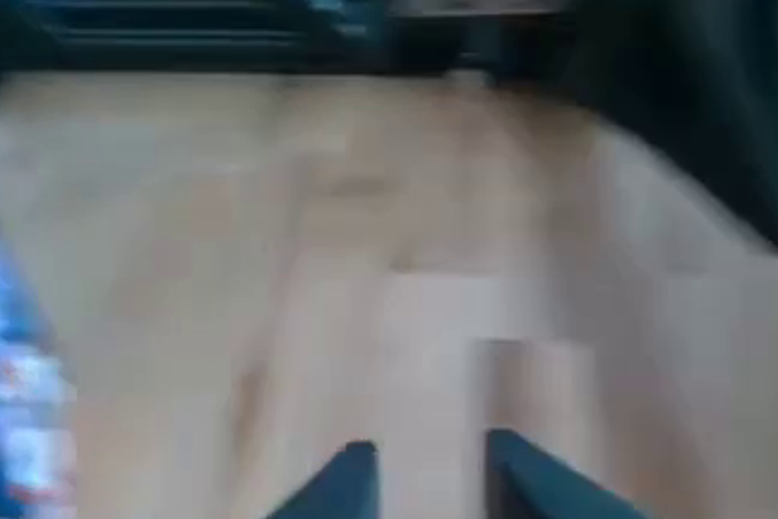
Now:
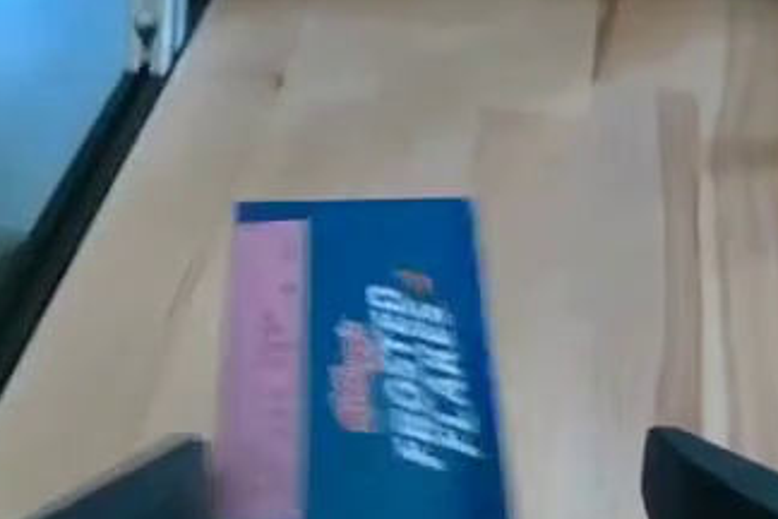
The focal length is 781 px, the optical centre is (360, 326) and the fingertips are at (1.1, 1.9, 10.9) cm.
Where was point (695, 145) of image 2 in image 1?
[318, 184]
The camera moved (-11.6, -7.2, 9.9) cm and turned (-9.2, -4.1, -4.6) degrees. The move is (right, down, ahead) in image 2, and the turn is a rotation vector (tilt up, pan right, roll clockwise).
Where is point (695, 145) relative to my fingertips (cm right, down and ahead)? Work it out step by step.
Same point in image 1: (318, 184)
Lens distortion: small
Corrected for the turn = (318, 184) rotated by (9.2, 4.1, 4.6) degrees = (391, 49)
Disparity in x = 391 − 695 = -304 px
Pixels from centre = 391 − 360 = 31 px
Depth = (focal length × move right − pixels from centre × move ahead) ÷ disparity = (781 × (-11.6) − 31 × 9.9) ÷ (-304) = (-9059.6 − 306.9) ÷ (-304) = -9366.5 ÷ (-304) = 30.8 cm
Right of the camera = (x − centre x) × depth ÷ focal length = (695 − 360) × 30.8 ÷ 781 = 13.2 cm
Down from the camera = (y − centre y) × depth ÷ focal length = (145 − 326) × 30.8 ÷ 781 = -7.1 cm
Offset = (right, down, depth) − fingertips = (13.2, -7.1, 30.8) − (1.1, 1.9, 10.9) = (12.1, -9.0, 19.9) cm
Would the fingertips close on that exact spot? no
